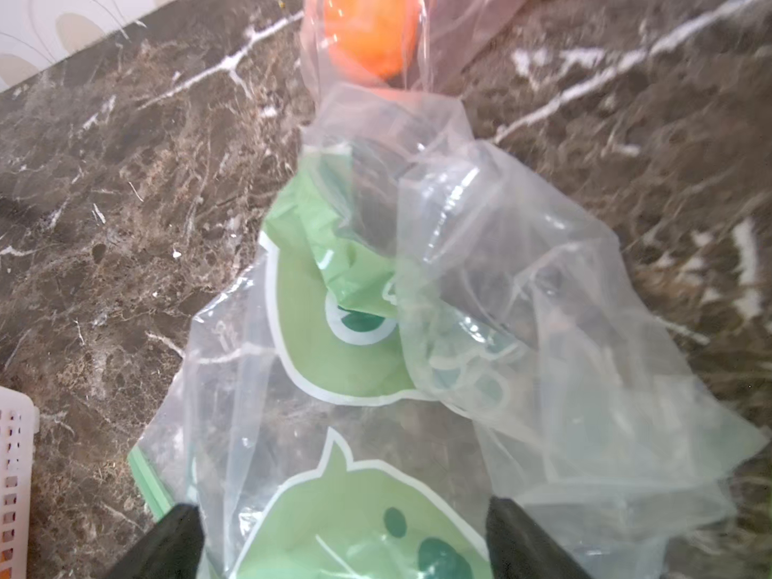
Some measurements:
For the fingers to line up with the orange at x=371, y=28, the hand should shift 0.5 inches right.
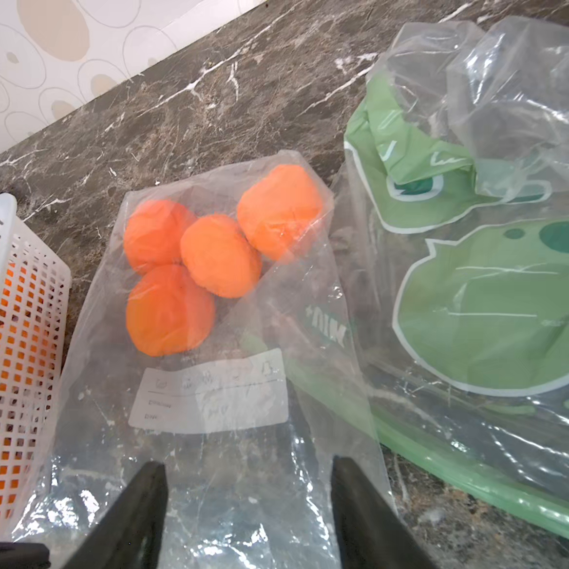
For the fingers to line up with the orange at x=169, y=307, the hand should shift 2.6 inches left.
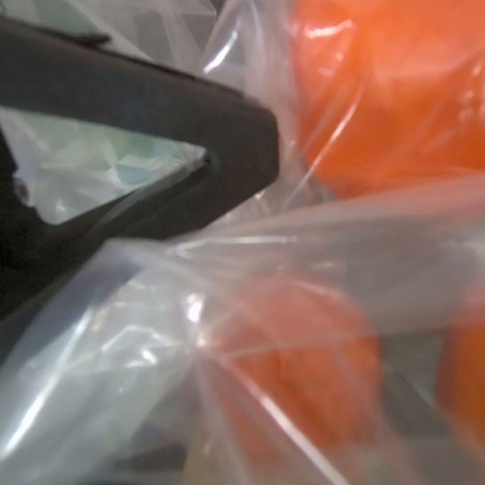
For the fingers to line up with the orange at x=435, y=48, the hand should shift 1.1 inches right.
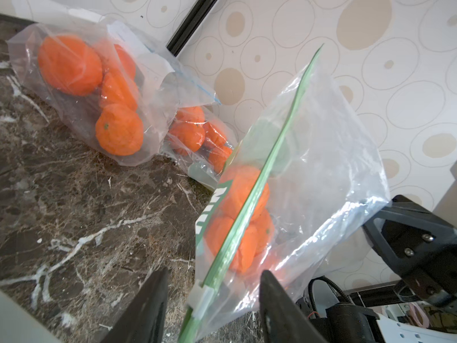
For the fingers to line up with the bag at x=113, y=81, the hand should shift 5.6 inches left.
